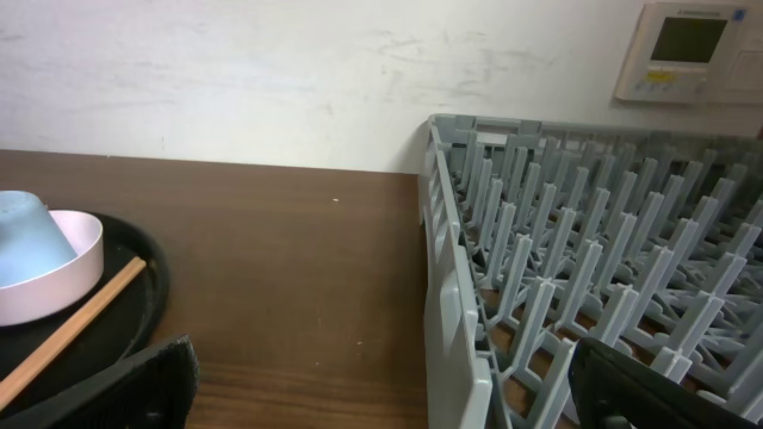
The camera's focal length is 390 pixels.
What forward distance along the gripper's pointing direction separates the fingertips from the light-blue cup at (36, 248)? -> 7.4 inches
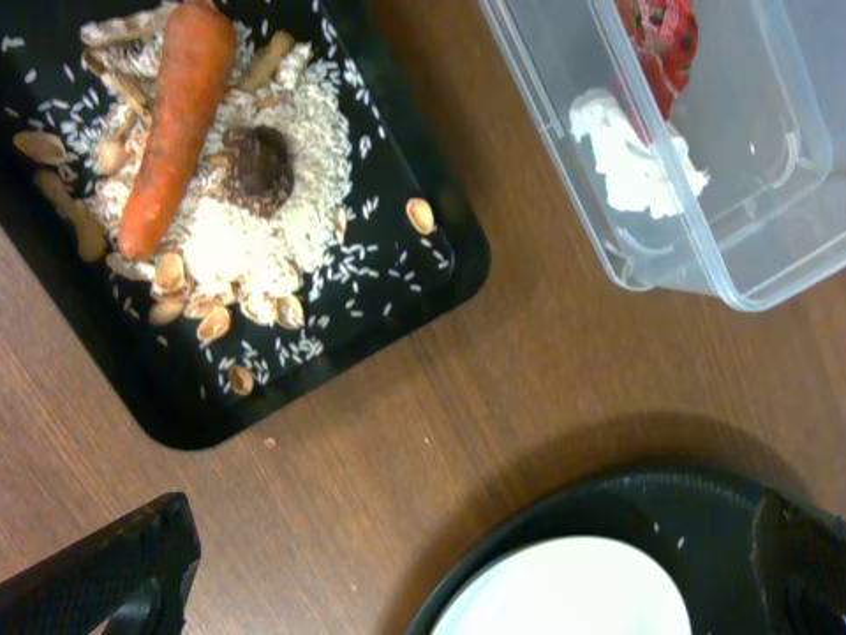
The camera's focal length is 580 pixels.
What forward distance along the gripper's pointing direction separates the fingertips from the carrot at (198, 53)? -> 8.4 inches
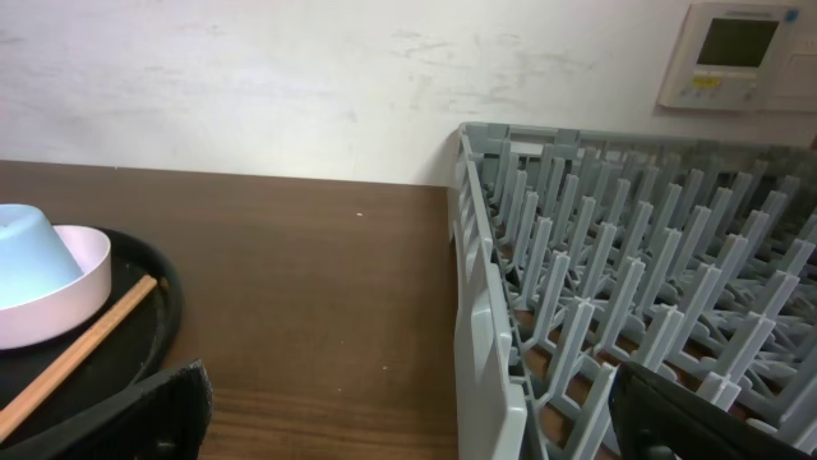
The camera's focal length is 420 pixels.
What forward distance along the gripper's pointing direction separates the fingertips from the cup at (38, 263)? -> 7.4 inches
